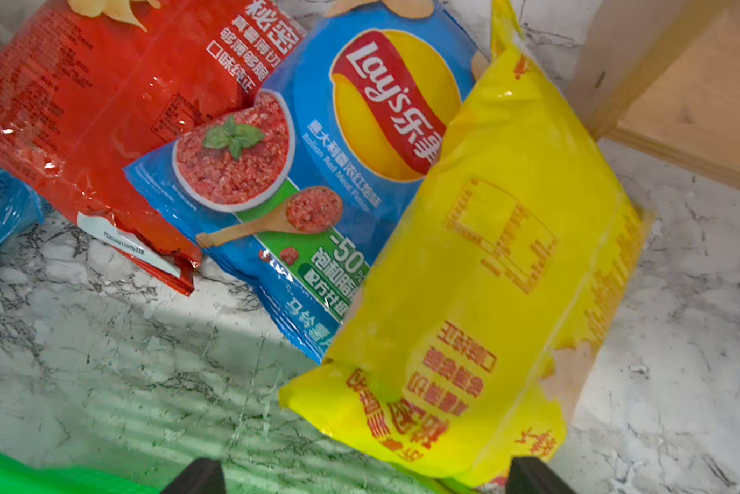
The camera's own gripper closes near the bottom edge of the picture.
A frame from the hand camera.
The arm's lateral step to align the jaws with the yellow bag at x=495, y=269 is 0.056 meters right.
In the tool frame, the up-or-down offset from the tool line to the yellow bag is 0.024 meters up.
